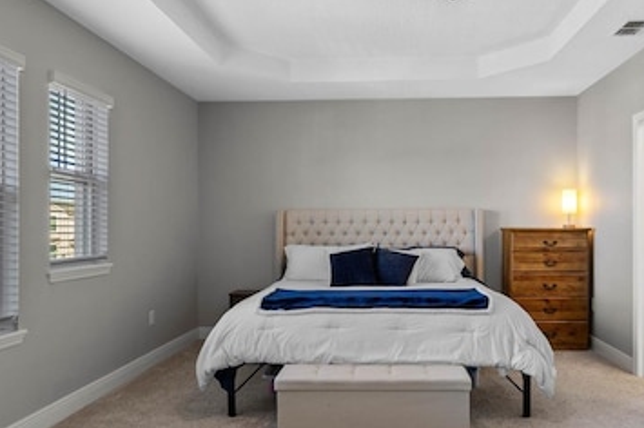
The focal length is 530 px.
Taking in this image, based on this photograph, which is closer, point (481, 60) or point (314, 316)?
point (314, 316)

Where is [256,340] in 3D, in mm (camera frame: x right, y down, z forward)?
(-387, 778, 3274)

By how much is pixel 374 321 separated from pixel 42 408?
6.56 ft

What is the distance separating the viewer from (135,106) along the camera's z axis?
14.7ft

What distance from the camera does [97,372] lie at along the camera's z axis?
3.80 m

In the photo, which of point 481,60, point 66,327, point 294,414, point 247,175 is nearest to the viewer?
point 294,414

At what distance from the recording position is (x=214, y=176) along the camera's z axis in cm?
579

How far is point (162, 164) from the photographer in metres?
4.95

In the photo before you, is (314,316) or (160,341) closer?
(314,316)

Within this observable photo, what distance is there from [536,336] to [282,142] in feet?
11.2

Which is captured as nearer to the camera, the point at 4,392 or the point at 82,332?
the point at 4,392

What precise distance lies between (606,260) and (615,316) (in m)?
0.52

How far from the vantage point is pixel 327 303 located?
3.44 metres

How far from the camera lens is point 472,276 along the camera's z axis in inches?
200

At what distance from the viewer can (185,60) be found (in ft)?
14.4

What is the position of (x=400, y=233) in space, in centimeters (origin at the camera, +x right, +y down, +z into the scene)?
(82, 20, 539)

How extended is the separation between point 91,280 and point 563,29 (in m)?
3.82

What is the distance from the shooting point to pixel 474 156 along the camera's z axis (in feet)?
17.7

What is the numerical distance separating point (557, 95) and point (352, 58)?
2146 mm

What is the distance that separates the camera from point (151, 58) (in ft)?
14.5

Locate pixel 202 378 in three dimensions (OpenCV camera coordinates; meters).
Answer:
(-0.73, 1.02, 3.34)

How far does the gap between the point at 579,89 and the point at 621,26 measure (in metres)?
1.66

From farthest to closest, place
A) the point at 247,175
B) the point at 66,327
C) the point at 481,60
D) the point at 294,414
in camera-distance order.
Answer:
the point at 247,175, the point at 481,60, the point at 66,327, the point at 294,414
